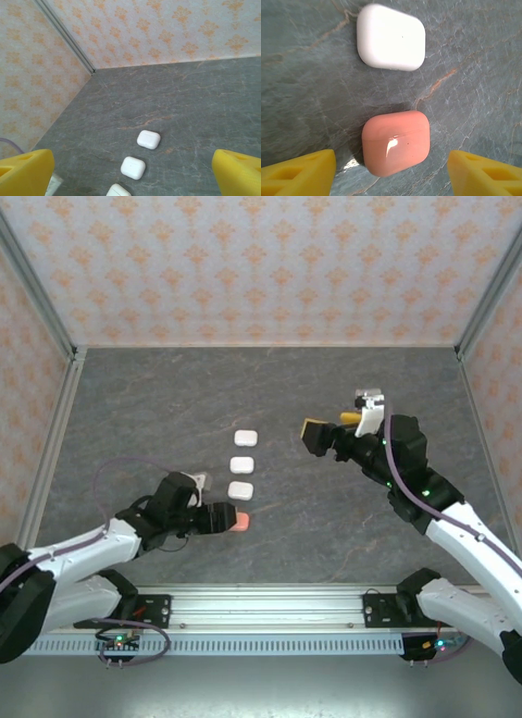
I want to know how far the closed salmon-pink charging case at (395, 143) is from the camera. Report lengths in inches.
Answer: 4.5
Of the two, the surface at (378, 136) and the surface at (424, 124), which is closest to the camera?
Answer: surface at (378, 136)
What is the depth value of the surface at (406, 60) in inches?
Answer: 4.9
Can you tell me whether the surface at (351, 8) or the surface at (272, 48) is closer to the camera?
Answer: surface at (272, 48)
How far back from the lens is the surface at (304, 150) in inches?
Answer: 3.9
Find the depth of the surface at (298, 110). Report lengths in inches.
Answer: 3.8
